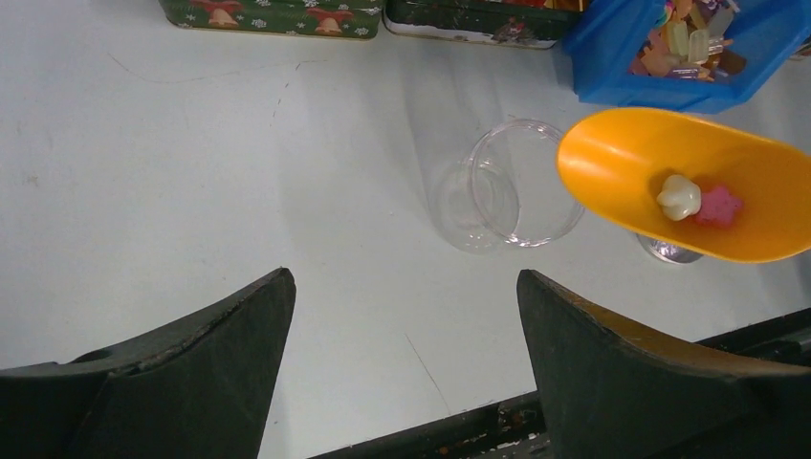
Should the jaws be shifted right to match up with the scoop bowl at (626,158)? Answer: yes
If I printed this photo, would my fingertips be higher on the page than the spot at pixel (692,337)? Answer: yes
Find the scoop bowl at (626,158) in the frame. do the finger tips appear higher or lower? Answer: lower
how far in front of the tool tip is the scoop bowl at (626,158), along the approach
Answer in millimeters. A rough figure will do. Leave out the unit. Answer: 82
